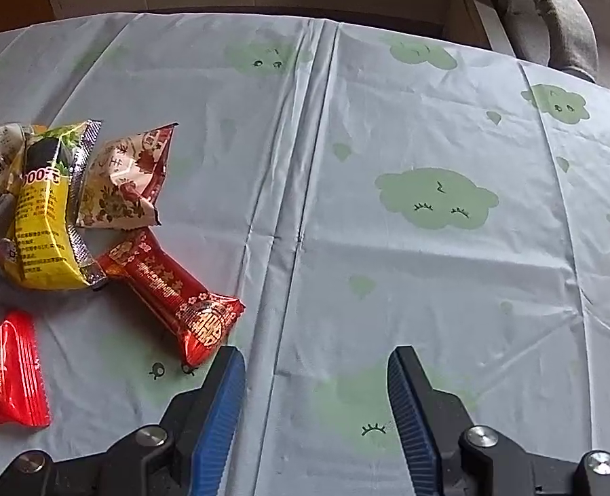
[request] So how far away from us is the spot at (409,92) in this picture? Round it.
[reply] Around 27 cm.
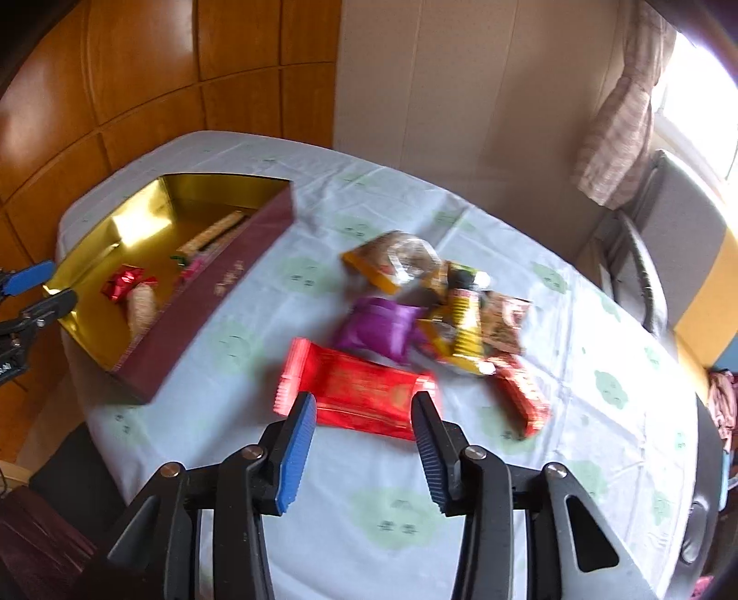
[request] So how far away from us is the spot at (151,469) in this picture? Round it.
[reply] Around 15 cm.
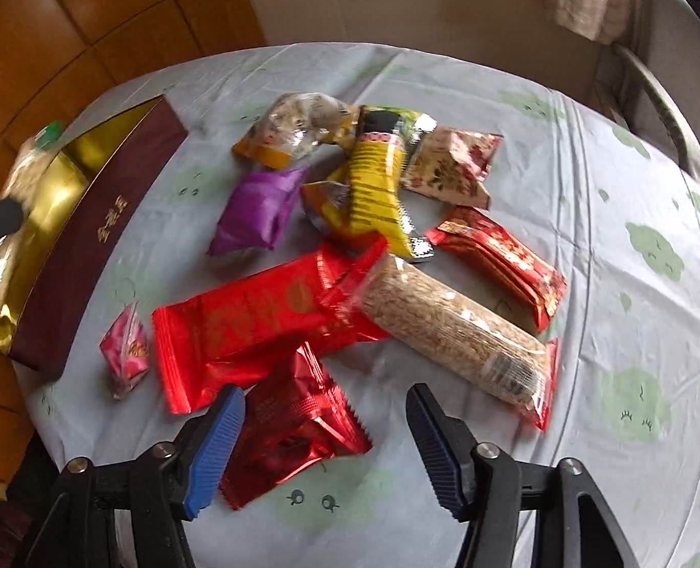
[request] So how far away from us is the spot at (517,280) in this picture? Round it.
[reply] Around 14 cm.
